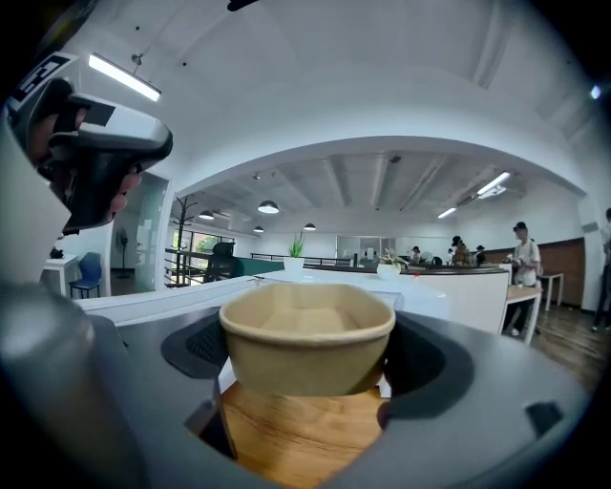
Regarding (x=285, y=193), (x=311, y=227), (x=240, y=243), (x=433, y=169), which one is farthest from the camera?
(x=240, y=243)

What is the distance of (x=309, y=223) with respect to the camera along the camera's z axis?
659.7 cm

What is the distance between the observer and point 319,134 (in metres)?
1.279

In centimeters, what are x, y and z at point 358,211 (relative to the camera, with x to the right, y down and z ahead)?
(251.7, -148.9, 672.4)

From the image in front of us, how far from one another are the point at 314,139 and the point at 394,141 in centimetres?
78.5

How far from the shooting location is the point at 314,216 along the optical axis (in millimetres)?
7288

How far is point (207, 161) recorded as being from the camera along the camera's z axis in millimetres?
1997

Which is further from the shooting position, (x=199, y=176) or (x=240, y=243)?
(x=240, y=243)

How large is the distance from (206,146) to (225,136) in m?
0.583

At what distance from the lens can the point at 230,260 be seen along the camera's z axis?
134.3 cm

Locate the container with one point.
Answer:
(307, 339)

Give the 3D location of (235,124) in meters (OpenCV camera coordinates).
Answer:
(-1.190, -1.958, 1.863)

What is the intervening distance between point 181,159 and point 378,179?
17.182ft

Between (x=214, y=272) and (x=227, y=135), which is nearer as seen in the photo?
(x=214, y=272)

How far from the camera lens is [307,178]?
4.626m

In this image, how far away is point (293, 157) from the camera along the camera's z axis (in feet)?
4.905

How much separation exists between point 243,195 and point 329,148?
17.446 ft

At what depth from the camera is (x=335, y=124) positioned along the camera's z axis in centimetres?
123.0
